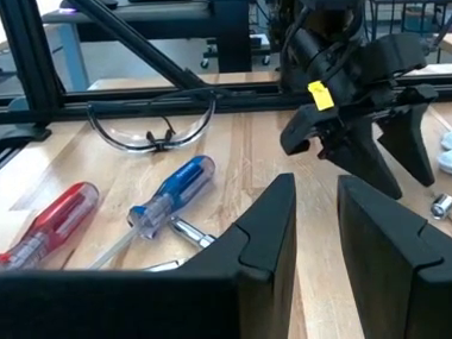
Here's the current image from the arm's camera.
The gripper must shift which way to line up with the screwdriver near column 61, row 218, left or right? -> Left.
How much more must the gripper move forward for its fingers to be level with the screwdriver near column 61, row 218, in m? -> 0.172 metres.
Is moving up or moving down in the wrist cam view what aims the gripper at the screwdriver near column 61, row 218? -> Down.
